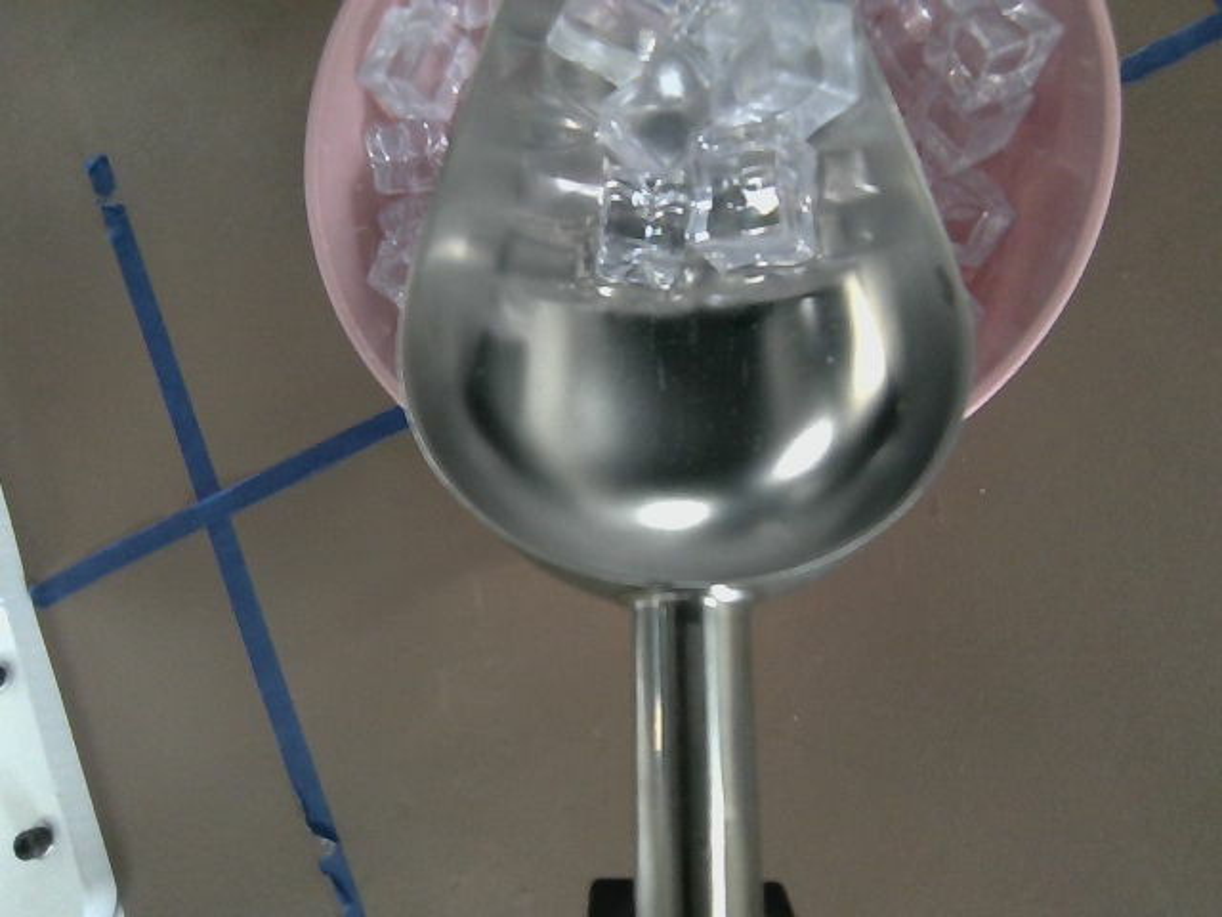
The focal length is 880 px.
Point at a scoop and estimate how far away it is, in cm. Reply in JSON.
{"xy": [694, 447], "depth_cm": 13.6}
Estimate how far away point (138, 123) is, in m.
0.362
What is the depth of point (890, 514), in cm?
14.4
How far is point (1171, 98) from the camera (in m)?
0.294
